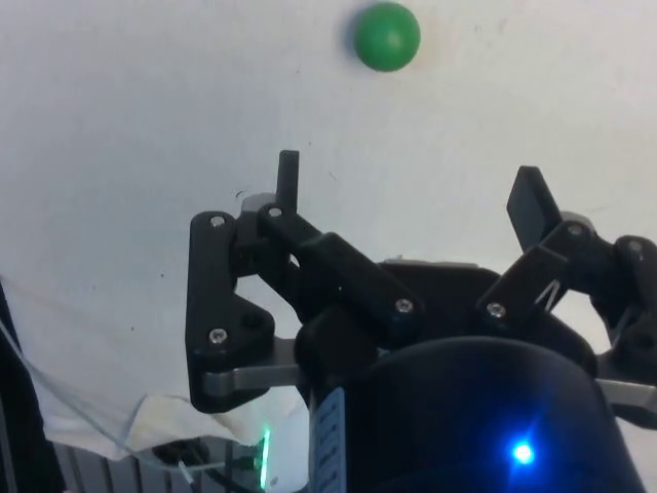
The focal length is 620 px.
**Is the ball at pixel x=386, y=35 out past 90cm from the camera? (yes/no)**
no

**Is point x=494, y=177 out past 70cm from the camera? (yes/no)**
no

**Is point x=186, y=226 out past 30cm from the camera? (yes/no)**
yes

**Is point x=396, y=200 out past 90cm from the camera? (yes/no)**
no

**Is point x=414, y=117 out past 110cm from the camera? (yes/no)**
no

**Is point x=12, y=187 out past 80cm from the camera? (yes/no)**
no

